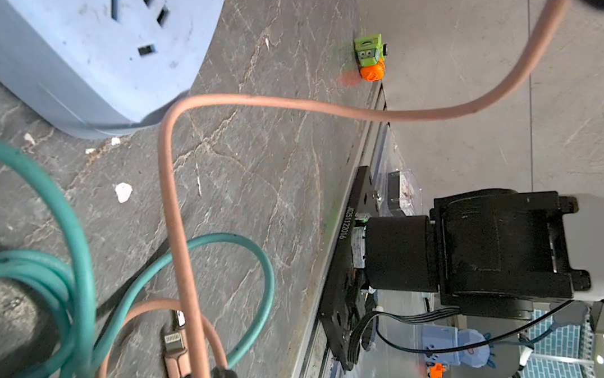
### how much further back is the spot at (x=328, y=21) compared to the blue power strip at (x=23, y=12)
A: 59.1 cm
B: 110.2 cm
C: 31.6 cm
C

### At what distance from the camera does the spot at (x=480, y=63) appear?
A: 57.6 cm
B: 87.0 cm
C: 131.4 cm
A

### Checking: how far is the spot at (x=414, y=139) from my camera right now?
A: 117.5 cm
B: 65.9 cm
C: 209.4 cm
B

### How much depth separates the spot at (x=218, y=315) from the spot at (x=366, y=174)?
A: 48.3 cm
B: 25.8 cm
C: 90.4 cm
B

### Estimate how far from the lens the spot at (x=389, y=277) is.
A: 55.0 cm
B: 35.0 cm
C: 22.3 cm
D: 14.2 cm
B

### From the camera, how far is the spot at (x=186, y=115)?
A: 15.8 cm
B: 23.3 cm
A

